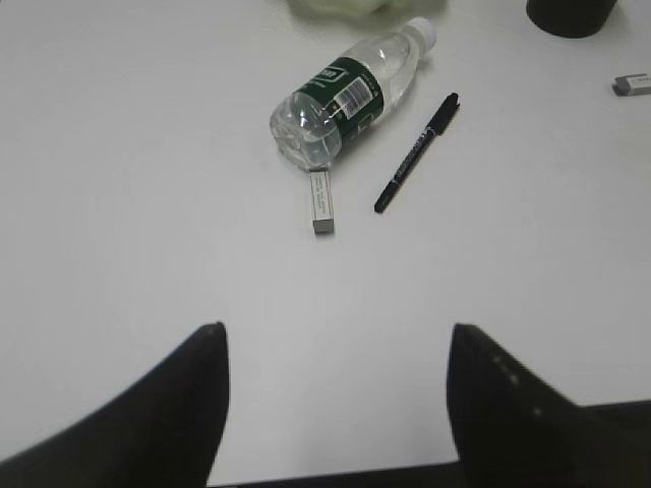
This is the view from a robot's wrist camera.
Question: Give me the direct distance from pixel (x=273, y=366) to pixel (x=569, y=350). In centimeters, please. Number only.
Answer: 19.1

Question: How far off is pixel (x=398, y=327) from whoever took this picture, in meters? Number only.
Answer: 0.333

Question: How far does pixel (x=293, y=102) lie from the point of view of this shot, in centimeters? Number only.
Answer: 36.2

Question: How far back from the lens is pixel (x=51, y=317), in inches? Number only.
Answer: 13.4

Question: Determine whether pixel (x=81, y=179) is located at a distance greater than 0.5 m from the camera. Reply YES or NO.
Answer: NO.

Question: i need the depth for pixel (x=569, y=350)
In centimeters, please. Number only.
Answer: 32.4

